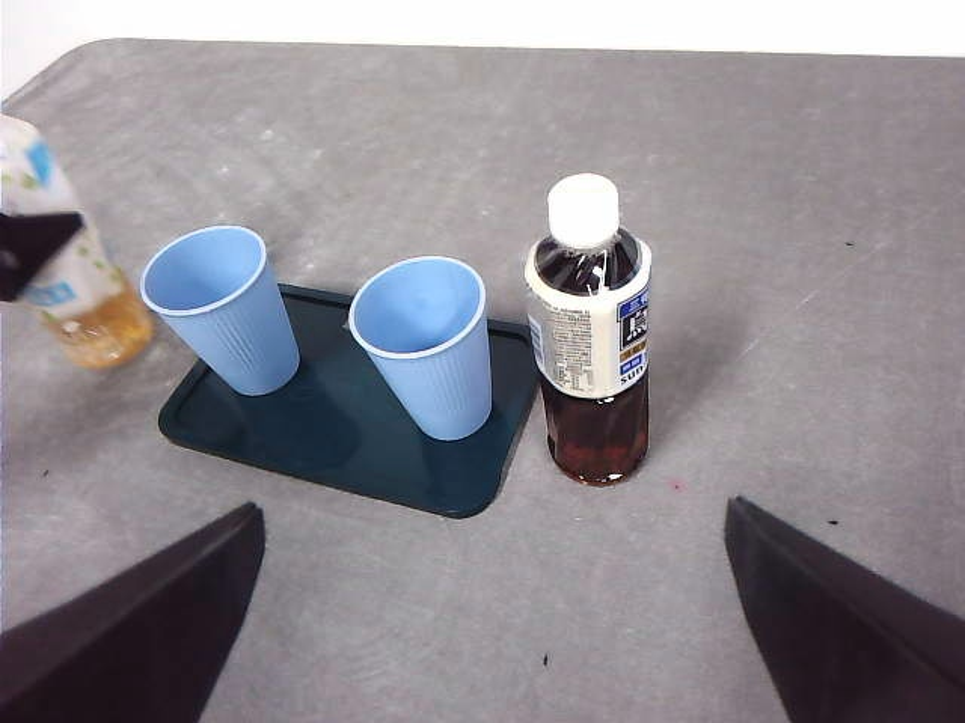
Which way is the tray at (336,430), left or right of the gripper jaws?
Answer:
left
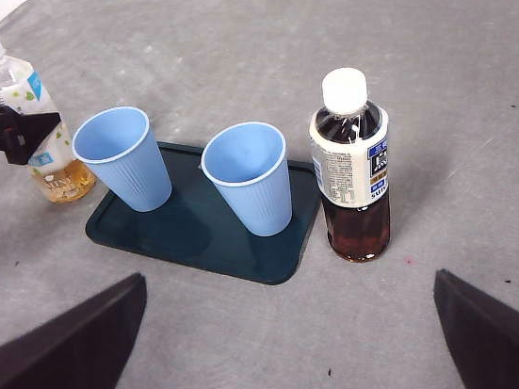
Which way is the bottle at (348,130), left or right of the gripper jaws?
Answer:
right
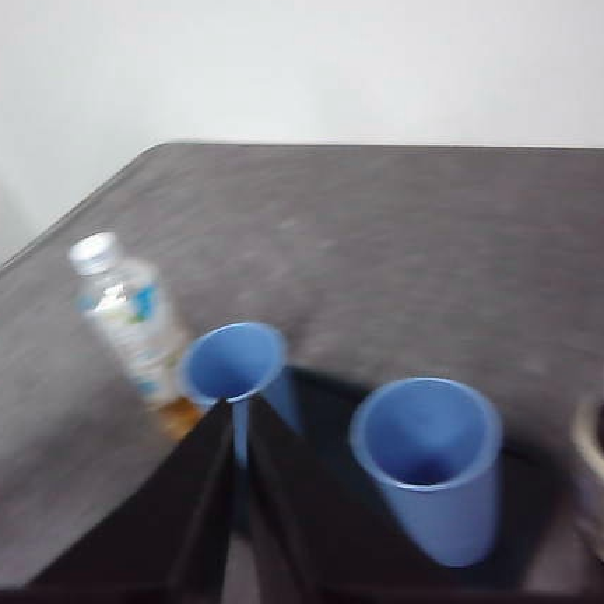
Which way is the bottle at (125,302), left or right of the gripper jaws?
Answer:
left
